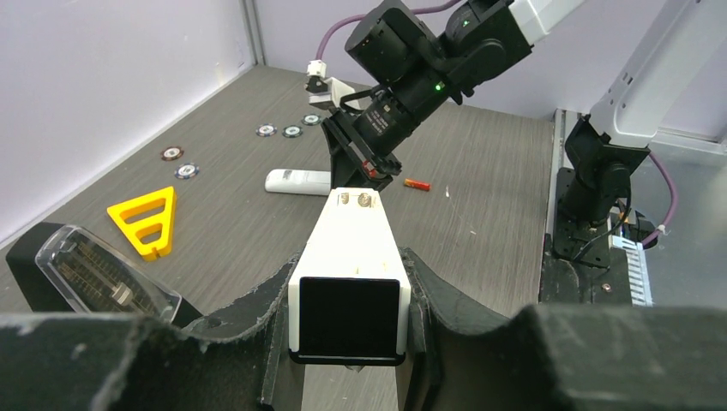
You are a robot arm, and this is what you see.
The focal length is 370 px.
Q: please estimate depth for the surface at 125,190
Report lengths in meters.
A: 0.602 meters
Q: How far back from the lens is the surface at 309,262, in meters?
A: 0.102 meters
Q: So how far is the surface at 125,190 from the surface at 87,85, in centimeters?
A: 18.3 centimeters
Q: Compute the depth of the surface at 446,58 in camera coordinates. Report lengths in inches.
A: 14.3 inches
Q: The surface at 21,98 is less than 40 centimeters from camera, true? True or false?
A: False
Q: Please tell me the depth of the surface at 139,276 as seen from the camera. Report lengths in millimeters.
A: 345 millimeters
